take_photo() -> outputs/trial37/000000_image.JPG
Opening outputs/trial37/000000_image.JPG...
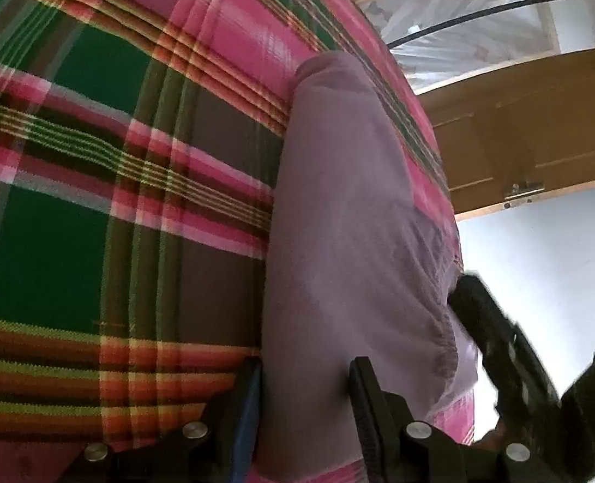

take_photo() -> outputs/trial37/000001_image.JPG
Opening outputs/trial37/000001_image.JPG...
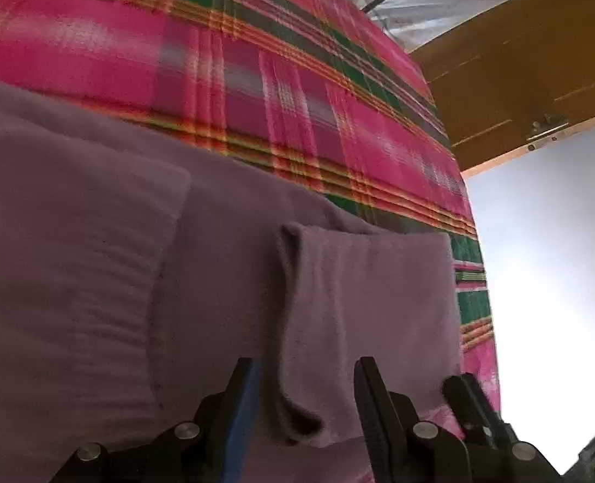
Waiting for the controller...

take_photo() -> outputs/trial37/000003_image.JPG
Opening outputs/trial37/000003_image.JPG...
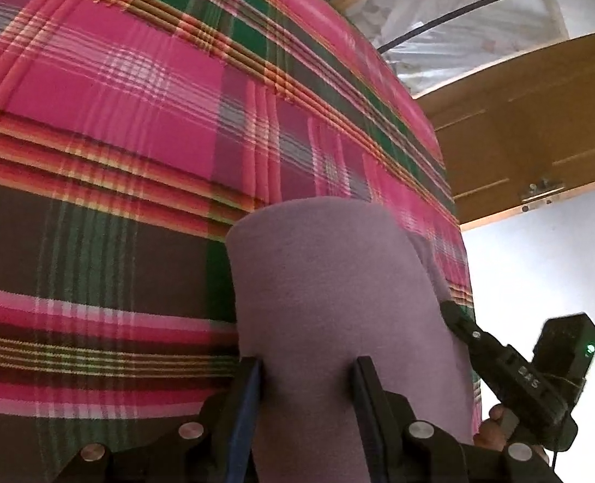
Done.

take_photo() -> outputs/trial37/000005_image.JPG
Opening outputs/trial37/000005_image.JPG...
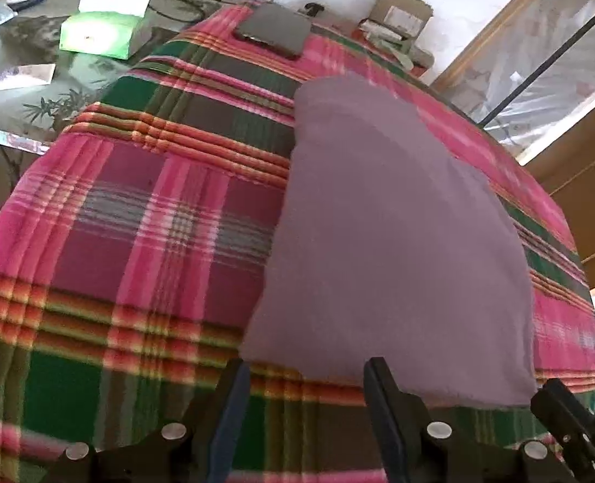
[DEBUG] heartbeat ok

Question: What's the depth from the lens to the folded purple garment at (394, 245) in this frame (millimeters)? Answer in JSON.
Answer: {"result_mm": 162}

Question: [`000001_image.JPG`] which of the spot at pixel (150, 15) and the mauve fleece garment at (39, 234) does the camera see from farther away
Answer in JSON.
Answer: {"result": "spot at pixel (150, 15)"}

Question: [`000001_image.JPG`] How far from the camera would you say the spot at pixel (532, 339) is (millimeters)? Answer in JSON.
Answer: {"result_mm": 1041}

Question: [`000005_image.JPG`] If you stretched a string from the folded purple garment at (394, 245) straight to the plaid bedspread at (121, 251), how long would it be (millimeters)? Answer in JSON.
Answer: {"result_mm": 136}

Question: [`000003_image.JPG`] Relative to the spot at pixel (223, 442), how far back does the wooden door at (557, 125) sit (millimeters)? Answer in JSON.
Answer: {"result_mm": 958}

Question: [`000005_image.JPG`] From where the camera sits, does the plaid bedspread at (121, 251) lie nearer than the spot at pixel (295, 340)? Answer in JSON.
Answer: {"result": false}

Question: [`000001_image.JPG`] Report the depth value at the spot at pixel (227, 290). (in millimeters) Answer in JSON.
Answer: {"result_mm": 152}

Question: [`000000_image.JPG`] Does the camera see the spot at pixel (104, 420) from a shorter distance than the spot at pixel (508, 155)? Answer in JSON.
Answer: {"result": true}

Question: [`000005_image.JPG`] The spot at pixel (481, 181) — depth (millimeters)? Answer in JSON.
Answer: {"result_mm": 276}

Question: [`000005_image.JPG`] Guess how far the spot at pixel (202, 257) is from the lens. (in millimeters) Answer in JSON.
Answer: {"result_mm": 166}

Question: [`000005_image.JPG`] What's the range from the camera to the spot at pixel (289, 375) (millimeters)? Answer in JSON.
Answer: {"result_mm": 155}

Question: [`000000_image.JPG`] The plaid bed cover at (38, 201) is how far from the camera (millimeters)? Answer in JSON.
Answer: {"result_mm": 70}

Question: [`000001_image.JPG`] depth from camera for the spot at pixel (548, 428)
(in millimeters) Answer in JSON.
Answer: {"result_mm": 905}

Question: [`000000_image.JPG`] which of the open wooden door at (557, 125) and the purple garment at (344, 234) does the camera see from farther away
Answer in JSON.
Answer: {"result": "open wooden door"}

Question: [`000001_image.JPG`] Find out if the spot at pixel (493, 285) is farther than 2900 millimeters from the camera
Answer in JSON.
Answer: {"result": false}

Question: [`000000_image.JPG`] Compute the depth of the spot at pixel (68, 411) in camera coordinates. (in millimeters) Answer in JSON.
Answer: {"result_mm": 62}

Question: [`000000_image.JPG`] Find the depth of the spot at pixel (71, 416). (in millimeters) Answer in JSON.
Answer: {"result_mm": 62}

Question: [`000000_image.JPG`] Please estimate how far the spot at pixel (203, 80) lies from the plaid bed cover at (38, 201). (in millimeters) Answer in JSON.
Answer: {"result_mm": 94}

